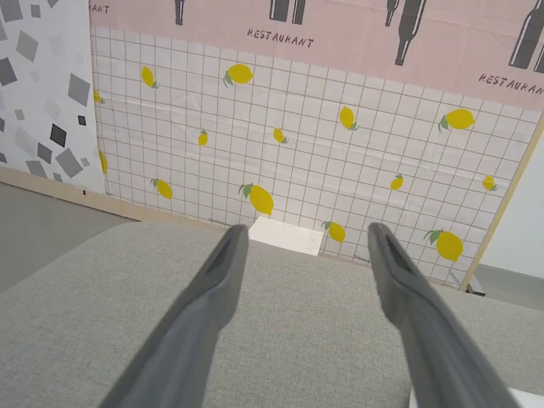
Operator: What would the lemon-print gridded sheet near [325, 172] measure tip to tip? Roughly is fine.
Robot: approximately 1.27 meters
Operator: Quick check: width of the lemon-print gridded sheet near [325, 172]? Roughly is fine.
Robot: approximately 0.47 meters
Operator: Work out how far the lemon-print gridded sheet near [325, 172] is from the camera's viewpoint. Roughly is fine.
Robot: approximately 0.91 meters
